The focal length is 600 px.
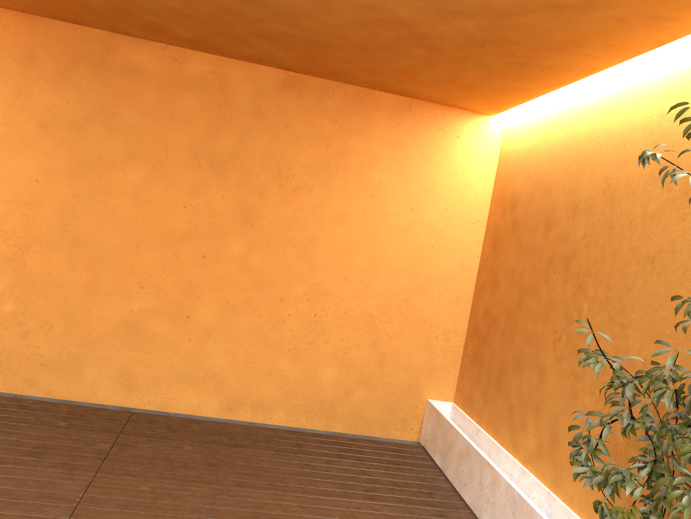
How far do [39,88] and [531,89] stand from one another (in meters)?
3.78

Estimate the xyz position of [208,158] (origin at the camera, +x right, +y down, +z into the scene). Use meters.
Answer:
(-1.14, -0.84, 4.97)

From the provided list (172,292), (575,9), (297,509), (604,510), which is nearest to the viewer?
(604,510)

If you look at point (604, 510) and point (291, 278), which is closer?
point (604, 510)

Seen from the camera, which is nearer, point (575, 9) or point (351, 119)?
point (575, 9)

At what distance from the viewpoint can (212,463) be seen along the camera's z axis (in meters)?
4.17

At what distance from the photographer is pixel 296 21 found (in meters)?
3.76

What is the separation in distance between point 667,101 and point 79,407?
4.63 m

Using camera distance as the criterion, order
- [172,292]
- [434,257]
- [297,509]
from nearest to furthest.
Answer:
[297,509], [172,292], [434,257]

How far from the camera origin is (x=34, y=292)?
482cm

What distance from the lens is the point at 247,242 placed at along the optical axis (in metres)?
5.07

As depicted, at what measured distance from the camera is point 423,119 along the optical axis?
17.2ft

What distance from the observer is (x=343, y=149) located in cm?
514

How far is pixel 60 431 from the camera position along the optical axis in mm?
4246

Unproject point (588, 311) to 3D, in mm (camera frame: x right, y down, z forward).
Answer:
(1468, 316, 3621)

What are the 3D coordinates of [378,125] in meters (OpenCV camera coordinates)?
(0.28, -1.16, 5.17)

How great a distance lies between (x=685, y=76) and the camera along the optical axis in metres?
3.12

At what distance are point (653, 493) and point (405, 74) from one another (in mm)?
3233

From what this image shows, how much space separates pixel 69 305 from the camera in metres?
4.88

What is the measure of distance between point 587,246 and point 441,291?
1788 millimetres

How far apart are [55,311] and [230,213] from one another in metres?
1.61

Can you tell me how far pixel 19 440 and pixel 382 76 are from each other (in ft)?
12.0

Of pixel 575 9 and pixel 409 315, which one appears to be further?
pixel 409 315
